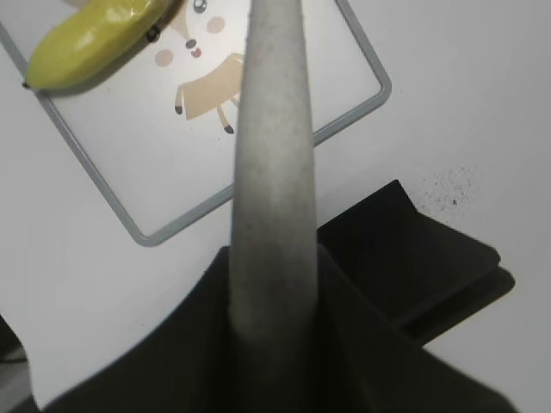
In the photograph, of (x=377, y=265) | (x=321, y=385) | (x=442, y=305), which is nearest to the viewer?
(x=321, y=385)

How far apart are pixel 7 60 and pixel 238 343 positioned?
313 mm

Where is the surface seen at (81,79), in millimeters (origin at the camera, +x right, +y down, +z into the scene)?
(-129, -73, 281)

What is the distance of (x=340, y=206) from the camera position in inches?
12.57

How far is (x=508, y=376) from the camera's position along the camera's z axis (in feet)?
1.11

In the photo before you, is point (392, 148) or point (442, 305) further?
point (392, 148)

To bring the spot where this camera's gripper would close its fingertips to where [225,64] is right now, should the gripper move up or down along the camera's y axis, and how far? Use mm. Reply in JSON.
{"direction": "up", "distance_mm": 114}

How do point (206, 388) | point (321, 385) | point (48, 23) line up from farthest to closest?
1. point (48, 23)
2. point (321, 385)
3. point (206, 388)

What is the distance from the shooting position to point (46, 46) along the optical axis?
26.4 cm

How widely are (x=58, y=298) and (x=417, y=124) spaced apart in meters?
0.30

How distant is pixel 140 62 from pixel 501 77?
0.840 feet

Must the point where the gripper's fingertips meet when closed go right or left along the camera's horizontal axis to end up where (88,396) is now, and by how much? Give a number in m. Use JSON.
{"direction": "left", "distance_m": 0.024}

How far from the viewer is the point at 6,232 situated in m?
0.32

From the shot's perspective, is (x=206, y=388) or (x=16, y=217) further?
(x=16, y=217)

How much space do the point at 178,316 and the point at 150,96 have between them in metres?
0.25

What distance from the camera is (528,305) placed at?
0.33 meters

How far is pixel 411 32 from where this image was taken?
0.30 m

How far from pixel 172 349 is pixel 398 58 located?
0.28 meters

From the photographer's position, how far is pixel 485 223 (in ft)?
1.06

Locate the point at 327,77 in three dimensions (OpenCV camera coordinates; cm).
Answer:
(3.6, -8.1, 30.0)

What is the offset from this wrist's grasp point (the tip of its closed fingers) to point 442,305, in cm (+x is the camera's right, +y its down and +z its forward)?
(8.1, 3.0, 8.5)

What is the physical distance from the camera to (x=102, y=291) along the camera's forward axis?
1.080 ft

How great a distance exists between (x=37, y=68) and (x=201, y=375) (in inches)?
10.59

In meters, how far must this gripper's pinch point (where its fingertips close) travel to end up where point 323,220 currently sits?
0.20

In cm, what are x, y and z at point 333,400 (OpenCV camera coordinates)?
(0.9, 3.5, 7.1)

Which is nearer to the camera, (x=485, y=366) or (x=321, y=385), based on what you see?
(x=321, y=385)

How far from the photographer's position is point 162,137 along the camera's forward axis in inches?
12.03
